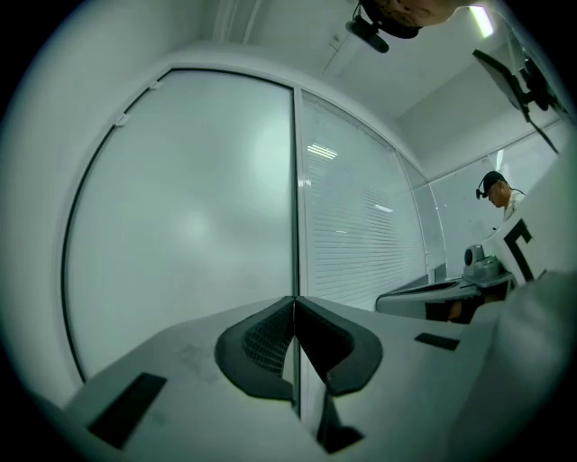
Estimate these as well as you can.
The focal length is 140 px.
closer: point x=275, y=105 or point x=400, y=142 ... point x=275, y=105
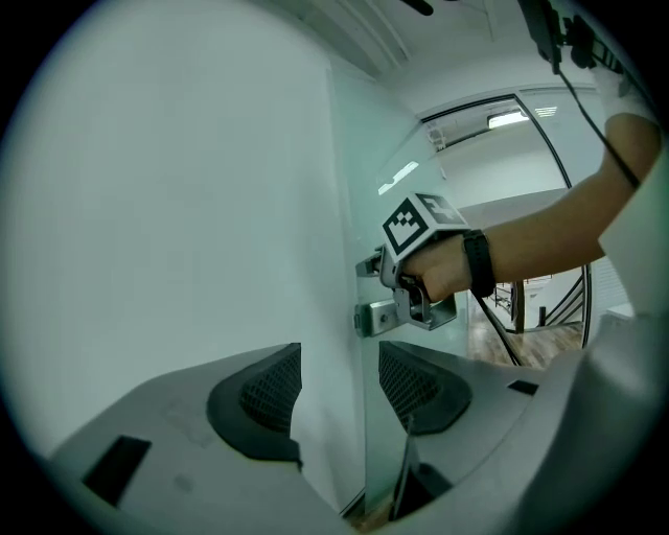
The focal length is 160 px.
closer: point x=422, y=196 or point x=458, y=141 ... point x=422, y=196
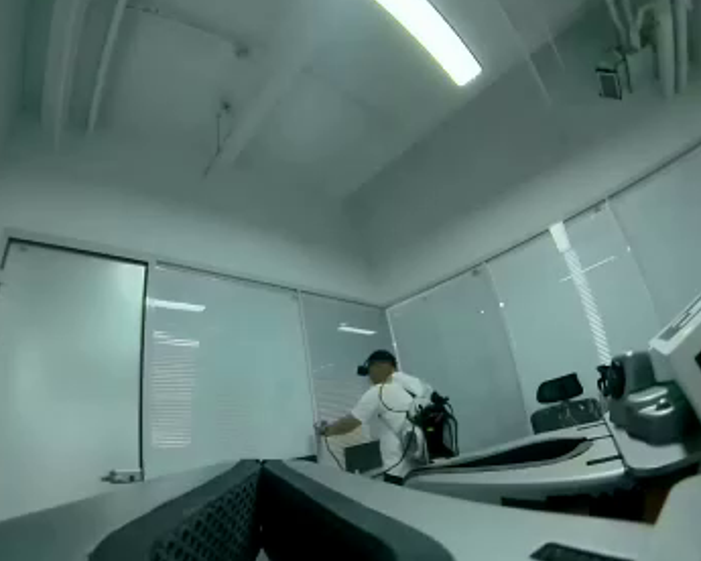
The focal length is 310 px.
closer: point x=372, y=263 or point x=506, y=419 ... point x=506, y=419
